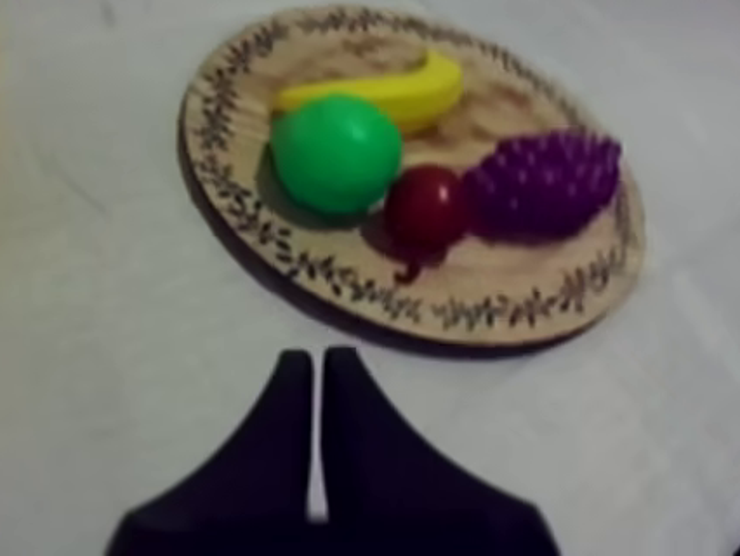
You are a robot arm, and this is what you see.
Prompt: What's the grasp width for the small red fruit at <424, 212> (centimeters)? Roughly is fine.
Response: approx. 4 cm

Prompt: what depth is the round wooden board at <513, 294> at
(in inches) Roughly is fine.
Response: approx. 14 in

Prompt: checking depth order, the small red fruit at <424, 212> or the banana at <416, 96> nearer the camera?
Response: the small red fruit

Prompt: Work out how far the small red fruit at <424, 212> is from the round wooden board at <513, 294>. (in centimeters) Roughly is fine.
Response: approx. 7 cm

